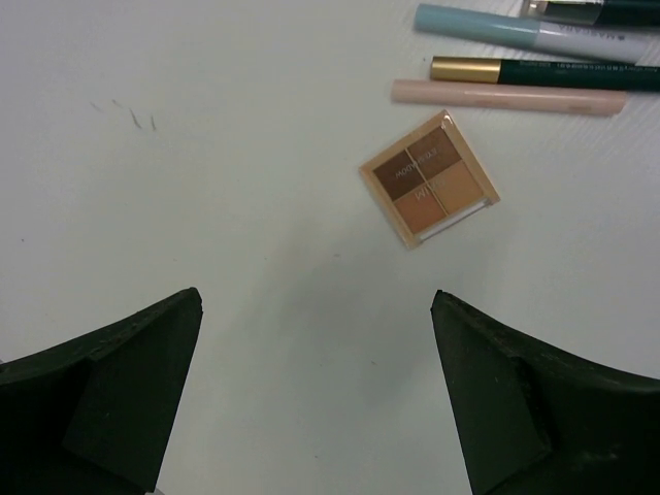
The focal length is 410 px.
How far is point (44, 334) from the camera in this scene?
0.429 metres

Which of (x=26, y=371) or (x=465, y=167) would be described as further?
(x=465, y=167)

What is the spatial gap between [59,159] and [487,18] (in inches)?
14.18

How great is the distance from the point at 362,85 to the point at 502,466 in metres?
0.237

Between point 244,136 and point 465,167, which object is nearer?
point 465,167

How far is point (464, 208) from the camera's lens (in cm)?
26.7

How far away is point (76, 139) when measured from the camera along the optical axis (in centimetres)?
34.5

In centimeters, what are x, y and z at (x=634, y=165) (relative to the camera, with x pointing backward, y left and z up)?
(-23.5, -17.7, 4.9)

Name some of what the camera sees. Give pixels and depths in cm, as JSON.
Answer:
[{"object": "teal pencil", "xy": [485, 23], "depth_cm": 23.0}, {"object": "square palette", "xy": [429, 178], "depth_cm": 26.6}, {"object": "beige pencil", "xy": [504, 97], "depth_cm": 23.7}, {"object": "dark pencil", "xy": [579, 72], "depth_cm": 22.2}]

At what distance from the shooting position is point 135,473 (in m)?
0.102

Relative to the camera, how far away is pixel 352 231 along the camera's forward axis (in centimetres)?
29.7

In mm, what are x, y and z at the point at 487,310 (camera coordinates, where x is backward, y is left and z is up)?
(-285, -109, -45)

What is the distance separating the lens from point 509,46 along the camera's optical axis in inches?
9.25

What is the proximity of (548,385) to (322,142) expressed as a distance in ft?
0.790

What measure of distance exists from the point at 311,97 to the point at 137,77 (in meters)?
0.145

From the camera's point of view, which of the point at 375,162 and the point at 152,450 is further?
the point at 375,162

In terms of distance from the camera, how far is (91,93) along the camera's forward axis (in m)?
0.328

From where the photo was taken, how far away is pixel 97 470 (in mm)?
86
